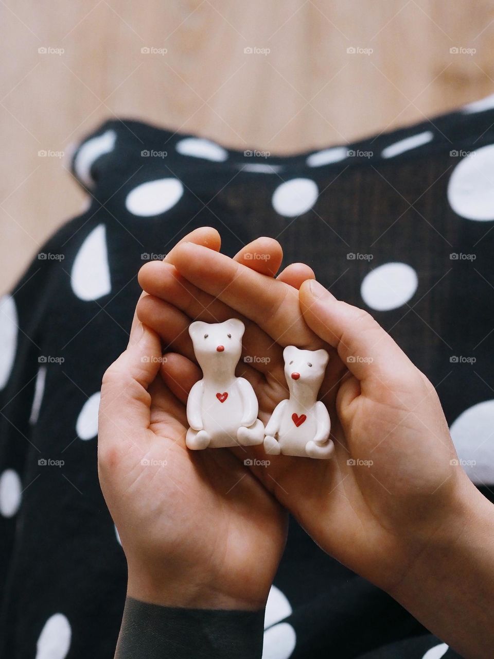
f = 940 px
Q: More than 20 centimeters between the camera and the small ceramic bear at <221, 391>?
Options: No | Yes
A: Yes
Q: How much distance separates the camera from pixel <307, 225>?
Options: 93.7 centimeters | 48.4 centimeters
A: 48.4 centimeters
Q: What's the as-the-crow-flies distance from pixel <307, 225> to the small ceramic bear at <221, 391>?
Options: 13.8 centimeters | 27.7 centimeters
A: 13.8 centimeters
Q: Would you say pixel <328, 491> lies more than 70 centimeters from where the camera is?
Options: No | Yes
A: No
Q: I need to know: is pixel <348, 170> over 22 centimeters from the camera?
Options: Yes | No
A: Yes
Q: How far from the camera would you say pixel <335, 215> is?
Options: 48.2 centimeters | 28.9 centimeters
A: 48.2 centimeters
